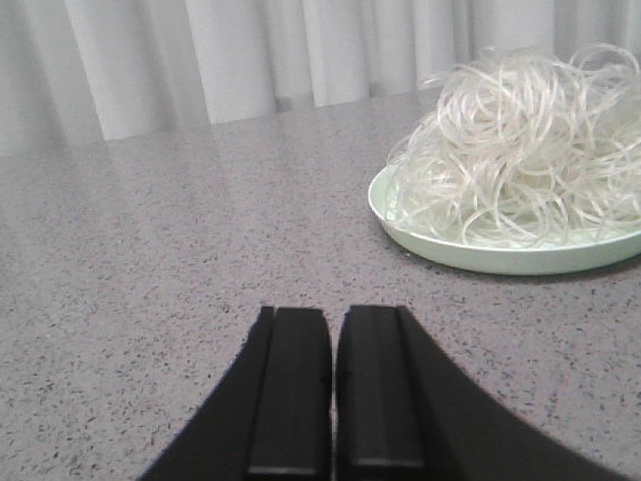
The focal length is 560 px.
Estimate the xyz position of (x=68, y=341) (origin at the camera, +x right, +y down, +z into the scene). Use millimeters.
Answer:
(-129, 52, 296)

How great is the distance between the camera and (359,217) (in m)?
0.376

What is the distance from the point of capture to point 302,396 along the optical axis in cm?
8.7

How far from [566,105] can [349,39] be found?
1.365 ft

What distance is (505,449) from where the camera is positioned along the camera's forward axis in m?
0.069

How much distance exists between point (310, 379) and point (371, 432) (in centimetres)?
1.4

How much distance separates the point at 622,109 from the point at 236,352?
0.234 meters

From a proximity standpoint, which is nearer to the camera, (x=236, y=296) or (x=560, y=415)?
(x=560, y=415)

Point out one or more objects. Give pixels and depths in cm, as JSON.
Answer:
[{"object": "plate", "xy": [519, 259], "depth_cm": 27.0}]

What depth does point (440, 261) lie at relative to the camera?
11.72 inches

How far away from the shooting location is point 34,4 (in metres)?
0.657

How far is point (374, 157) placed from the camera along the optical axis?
483 millimetres

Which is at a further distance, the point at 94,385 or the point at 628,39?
the point at 628,39

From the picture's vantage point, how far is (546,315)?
251 millimetres

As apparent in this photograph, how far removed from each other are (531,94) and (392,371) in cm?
24.6

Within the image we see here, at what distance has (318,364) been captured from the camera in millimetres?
95

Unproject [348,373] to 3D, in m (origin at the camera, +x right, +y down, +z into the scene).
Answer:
(0.005, 0.022, 0.095)
